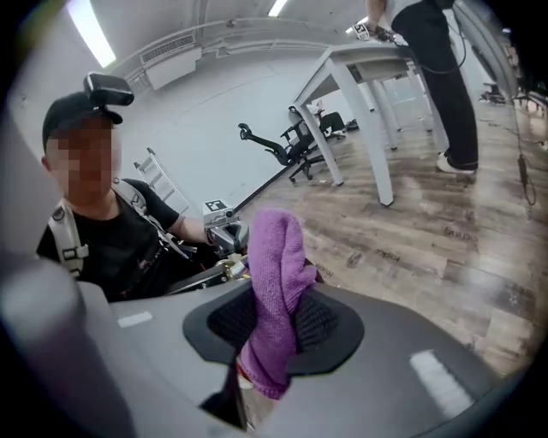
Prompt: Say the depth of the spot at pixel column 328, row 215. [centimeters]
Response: about 82.6 centimeters

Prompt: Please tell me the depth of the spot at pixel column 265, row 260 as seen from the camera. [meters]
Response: about 0.091 meters

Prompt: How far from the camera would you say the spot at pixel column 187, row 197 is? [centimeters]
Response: about 205.1 centimeters

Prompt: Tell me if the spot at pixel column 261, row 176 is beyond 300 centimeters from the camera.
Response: no

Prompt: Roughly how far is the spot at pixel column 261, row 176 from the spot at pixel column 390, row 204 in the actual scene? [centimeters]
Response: about 227.2 centimeters

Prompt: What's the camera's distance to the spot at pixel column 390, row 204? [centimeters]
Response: about 55.5 centimeters

